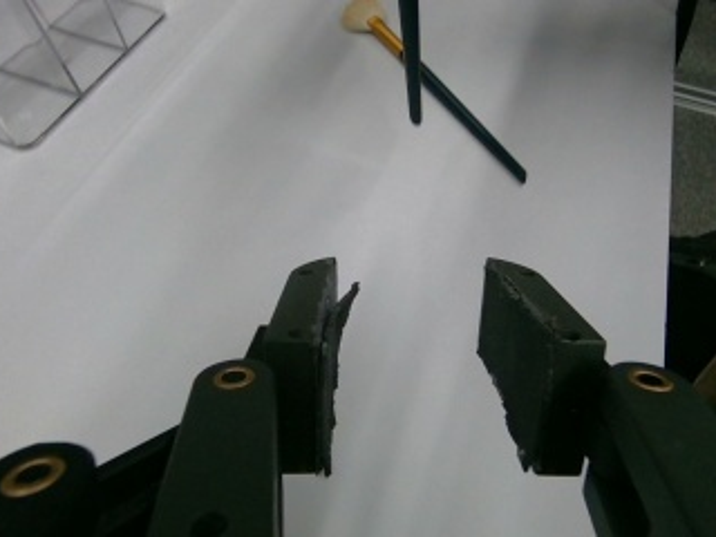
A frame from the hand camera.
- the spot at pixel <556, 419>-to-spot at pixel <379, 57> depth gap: 209 mm
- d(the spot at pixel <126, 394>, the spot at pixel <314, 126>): 157 mm
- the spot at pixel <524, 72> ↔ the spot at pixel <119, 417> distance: 271 mm
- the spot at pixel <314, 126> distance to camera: 257 mm
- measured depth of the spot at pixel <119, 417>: 184 mm
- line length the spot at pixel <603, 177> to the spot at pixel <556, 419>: 203 mm
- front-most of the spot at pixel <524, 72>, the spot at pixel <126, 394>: the spot at pixel <126, 394>
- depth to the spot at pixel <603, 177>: 242 mm
